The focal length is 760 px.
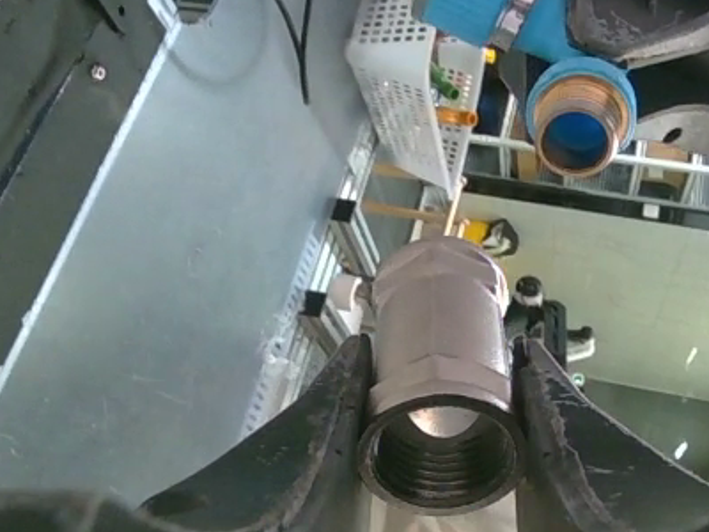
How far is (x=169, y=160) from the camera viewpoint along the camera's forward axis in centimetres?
57.1

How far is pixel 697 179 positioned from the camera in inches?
163.38

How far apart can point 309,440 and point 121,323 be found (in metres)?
0.481

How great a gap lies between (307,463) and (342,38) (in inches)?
31.83

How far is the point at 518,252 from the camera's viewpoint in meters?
4.878

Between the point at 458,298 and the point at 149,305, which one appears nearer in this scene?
the point at 458,298

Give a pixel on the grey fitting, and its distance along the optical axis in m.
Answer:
(440,378), 0.111 m

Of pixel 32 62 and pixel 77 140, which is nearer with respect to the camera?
pixel 32 62

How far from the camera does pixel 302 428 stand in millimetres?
97

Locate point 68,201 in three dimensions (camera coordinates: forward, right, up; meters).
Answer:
(0.477, -0.168, 0.039)

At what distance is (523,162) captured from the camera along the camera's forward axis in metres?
4.521

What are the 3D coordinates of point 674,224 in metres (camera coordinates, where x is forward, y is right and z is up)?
(4.245, 1.868, 0.243)

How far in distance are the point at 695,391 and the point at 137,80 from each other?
203.05 inches

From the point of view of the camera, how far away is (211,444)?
2.344 ft

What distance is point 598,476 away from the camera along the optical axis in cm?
7.7

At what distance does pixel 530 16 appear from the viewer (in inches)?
8.57

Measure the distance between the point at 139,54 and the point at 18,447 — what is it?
253 millimetres

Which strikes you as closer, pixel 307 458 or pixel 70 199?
pixel 307 458
